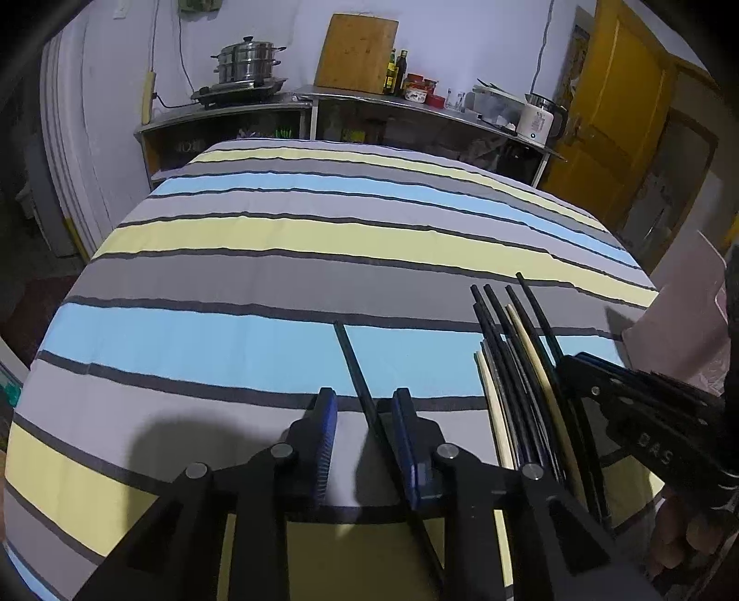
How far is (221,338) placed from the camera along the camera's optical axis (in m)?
0.14

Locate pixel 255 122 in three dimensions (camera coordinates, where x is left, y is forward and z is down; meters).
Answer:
(0.427, 0.836, -0.773)

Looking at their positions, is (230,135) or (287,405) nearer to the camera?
(287,405)

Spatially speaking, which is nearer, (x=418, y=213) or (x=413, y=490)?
(x=413, y=490)

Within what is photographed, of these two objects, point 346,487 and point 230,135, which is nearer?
point 346,487

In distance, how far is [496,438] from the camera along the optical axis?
12.2cm

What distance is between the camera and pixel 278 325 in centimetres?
14.7

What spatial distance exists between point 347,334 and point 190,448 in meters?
0.10

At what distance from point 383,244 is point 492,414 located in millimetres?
139

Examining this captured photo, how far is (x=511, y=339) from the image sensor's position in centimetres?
16.4

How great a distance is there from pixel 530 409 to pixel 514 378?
0.02m

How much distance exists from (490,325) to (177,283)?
0.20m

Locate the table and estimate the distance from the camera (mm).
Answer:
(276, 231), 198 mm

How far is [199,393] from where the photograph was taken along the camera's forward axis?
0.378 ft

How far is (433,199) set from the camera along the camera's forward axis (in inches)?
10.78

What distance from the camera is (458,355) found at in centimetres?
15.2

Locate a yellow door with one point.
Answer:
(614, 116)

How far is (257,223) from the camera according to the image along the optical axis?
203 mm

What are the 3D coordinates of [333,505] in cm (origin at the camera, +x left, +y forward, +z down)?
(1.3, 9.6, 7.3)
